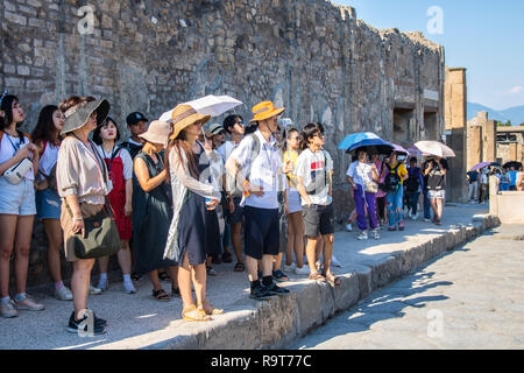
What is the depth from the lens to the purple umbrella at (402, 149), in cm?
1058.6
